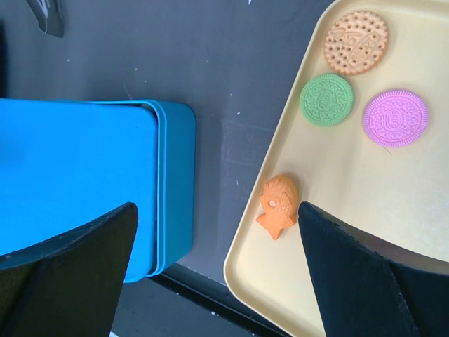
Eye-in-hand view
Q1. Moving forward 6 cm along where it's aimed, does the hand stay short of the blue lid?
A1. Yes

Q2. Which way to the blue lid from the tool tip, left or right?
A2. The lateral correction needed for the blue lid is to the left.

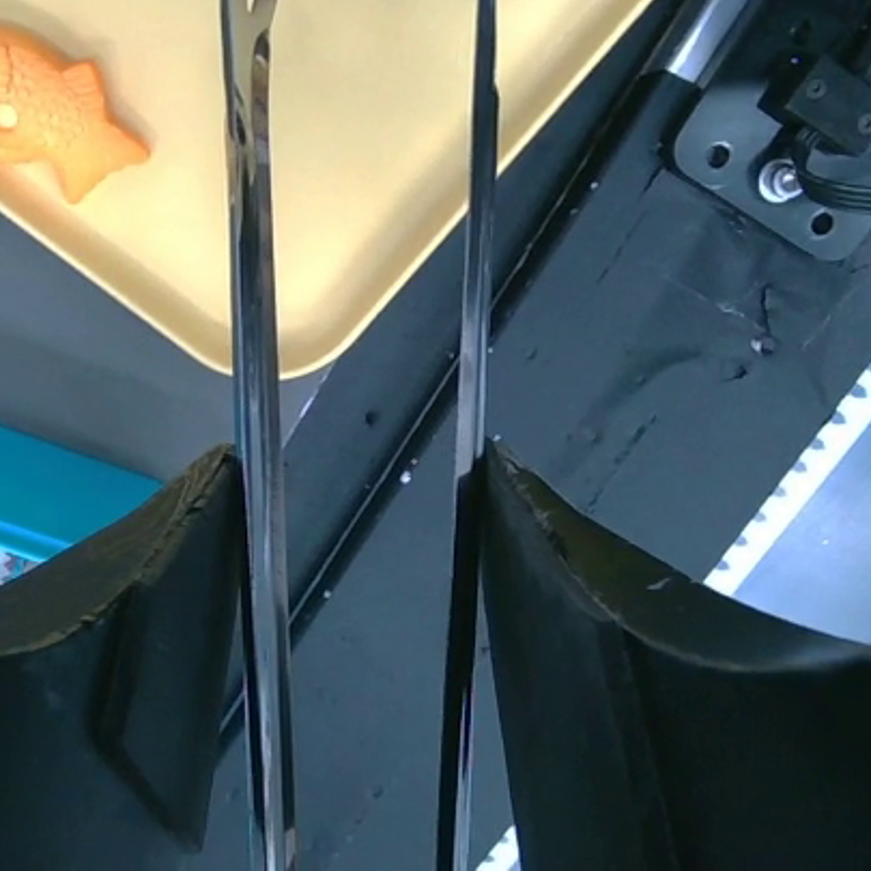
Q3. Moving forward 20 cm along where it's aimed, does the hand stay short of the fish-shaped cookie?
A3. No

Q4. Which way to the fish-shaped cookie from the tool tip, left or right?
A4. The lateral correction needed for the fish-shaped cookie is to the left.

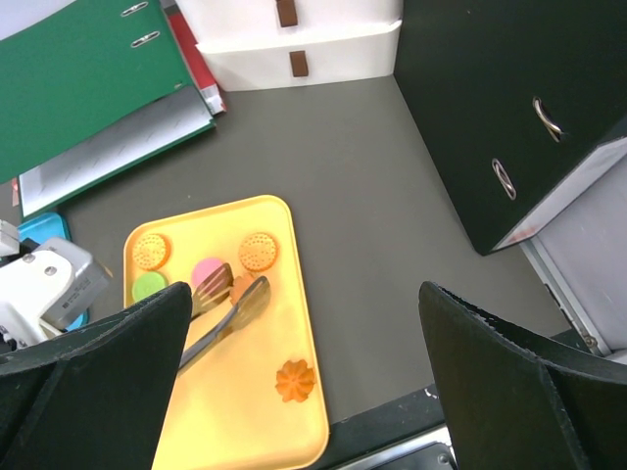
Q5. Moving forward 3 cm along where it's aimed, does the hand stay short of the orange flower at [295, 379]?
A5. Yes

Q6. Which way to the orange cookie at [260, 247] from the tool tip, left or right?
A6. The lateral correction needed for the orange cookie at [260, 247] is to the left.

